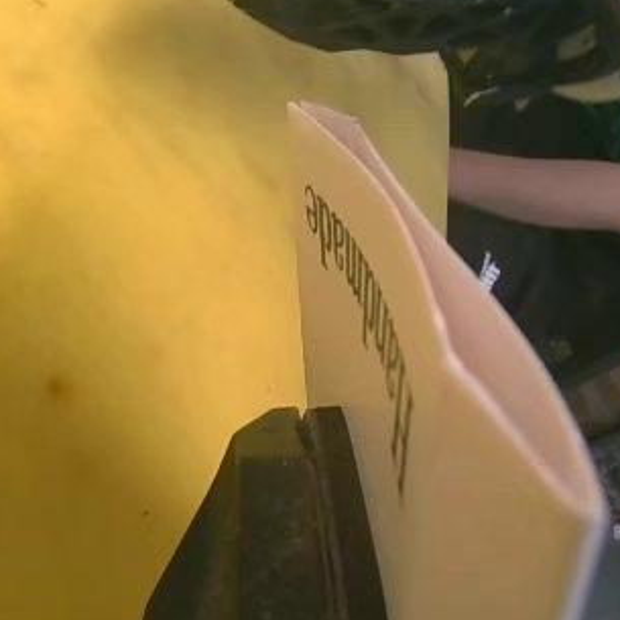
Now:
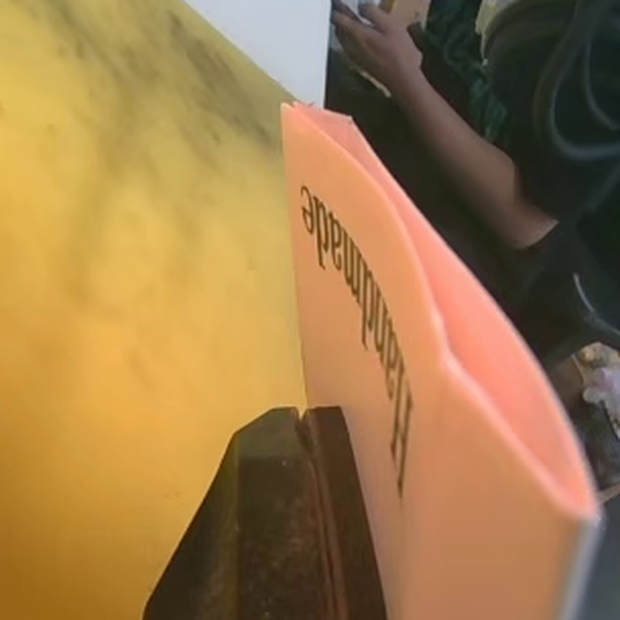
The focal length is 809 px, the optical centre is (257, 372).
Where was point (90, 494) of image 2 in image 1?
[252, 321]
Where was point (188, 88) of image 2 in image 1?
hidden
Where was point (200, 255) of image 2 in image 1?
hidden
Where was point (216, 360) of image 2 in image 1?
hidden
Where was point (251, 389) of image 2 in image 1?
hidden
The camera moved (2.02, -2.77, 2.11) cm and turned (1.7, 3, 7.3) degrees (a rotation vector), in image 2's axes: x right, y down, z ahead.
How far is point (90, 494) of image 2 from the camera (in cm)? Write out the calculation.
Match in image 1: (252, 321)
Lens distortion: small
Corrected for the turn = (252, 321) rotated by (-1.7, -3, -7.3) degrees = (205, 349)
Parallax in y = 349 - 494 = -145 px
Pixels from centre = 349 - 372 = -23 px
Depth = (focal length * move down - pixels from centre * move ahead) / parallax = (809 * (-2.77) - (-23) * 2.11) / (-145) = (-2240.93 - (-48.53)) / (-145) = -2192.4 / (-145) = 15.1 cm
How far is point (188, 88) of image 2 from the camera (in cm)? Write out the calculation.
Match in image 1: hidden, so can't triangulate
Depth by eye: about 27.6 cm
